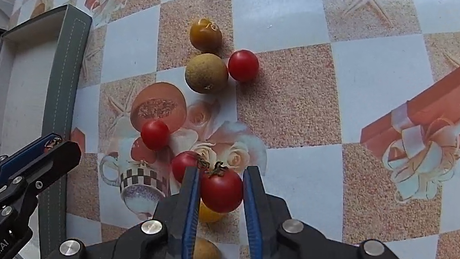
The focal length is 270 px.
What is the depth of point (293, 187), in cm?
15.6
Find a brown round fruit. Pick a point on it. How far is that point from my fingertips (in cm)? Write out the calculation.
Where the fingertips would meet: pixel (222, 182), depth ≈ 12.9 cm
Brown round fruit: pixel (205, 72), depth ≈ 16.7 cm
Ahead = object depth - fingertip depth = 16.7 - 12.9 = 3.8 cm
Right of the fingertips ≈ -1.0 cm
Down from the fingertips ≈ -5.8 cm
Distance = sqrt(ahead^2 + right^2 + down^2) = sqrt(3.8^2 + (-1.0)^2 + (-5.8)^2) = 7.0 cm
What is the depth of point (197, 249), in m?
0.16
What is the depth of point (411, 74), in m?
0.14
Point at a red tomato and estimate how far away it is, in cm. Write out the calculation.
Pixel: (242, 66)
Opposite edges: (243, 49), (243, 81)
Span in the image = 81 - 49 = 32 px
Real span ≈ 2.0 cm
Depth = focal length * real span / span in the image = 270 * 2.0 / 32 = 16.9 cm
